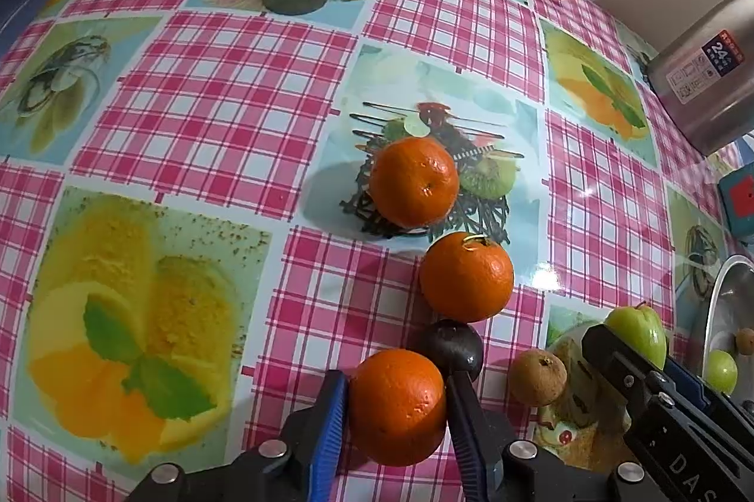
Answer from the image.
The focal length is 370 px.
Could you tell me the width of the tangerine at <398, 395>?
a. 1.7 in
b. 1.2 in
c. 2.5 in
Answer: b. 1.2 in
Could you work out the distance between the green fruit at <639, 325> and the tangerine at <398, 395>?
a. 8.8 in
b. 2.5 in
c. 4.7 in
d. 1.3 in
Answer: c. 4.7 in
When you look at this picture and think about how far things are from the camera, which would you say is nearer, the tangerine at <398, 395> or the dark purple fruit at <451, 344>?
a. the dark purple fruit
b. the tangerine
Answer: b. the tangerine
